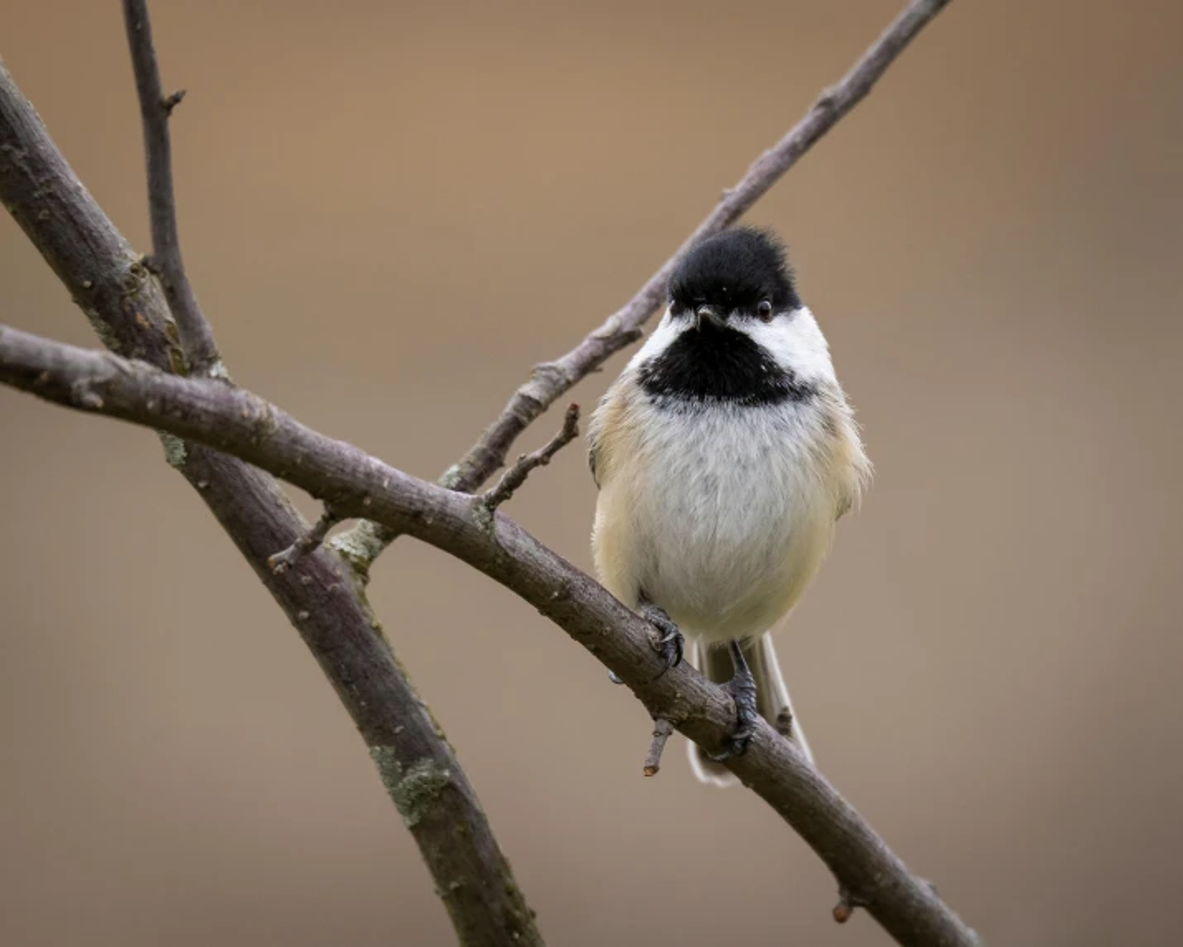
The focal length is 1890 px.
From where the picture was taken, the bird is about 405 mm away.
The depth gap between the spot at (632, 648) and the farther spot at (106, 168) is 230 mm.
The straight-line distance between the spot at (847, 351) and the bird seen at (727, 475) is 212 mm.
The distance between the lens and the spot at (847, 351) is 607 mm.
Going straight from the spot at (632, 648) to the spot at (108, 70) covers 321 mm.
